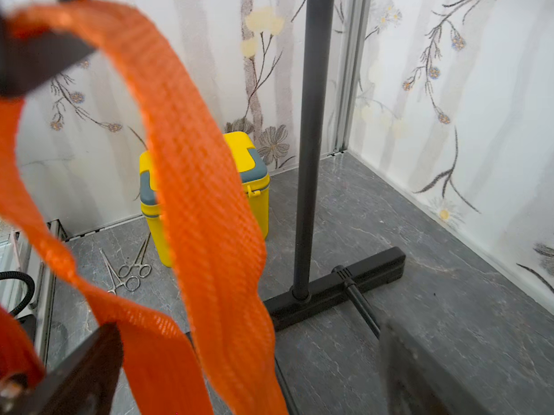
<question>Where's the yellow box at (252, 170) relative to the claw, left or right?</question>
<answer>Right.</answer>
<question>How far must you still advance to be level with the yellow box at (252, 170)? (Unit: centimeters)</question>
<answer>39.8 cm.</answer>
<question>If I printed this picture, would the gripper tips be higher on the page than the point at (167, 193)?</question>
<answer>No.</answer>
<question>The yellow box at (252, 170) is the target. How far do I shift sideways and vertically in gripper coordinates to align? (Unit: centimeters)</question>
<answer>Right 1.4 cm, then down 14.1 cm.</answer>
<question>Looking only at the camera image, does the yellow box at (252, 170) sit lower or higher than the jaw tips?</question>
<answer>Higher.</answer>
